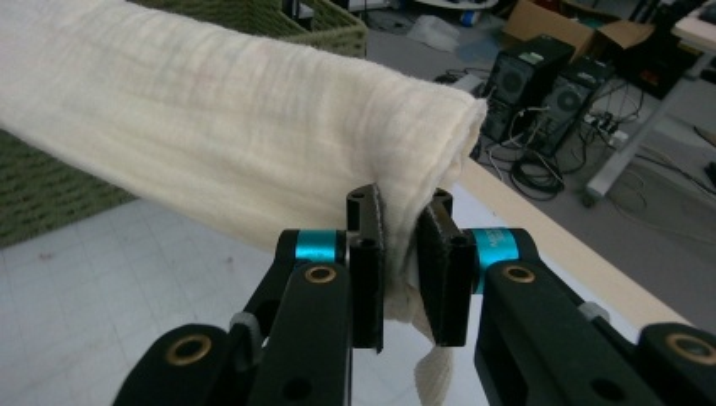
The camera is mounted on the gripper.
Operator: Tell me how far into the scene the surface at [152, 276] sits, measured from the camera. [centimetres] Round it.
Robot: I'd say 28 centimetres.
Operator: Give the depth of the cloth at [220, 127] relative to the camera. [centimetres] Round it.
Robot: The camera is 13 centimetres from the cloth at [220, 127].
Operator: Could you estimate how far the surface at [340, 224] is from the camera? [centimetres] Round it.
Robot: Depth: 12 centimetres.
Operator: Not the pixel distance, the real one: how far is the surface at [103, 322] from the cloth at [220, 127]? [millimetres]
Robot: Around 212 millimetres, point to point.
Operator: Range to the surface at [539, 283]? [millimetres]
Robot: Depth: 64 millimetres.
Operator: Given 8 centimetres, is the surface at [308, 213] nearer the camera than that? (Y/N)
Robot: N.
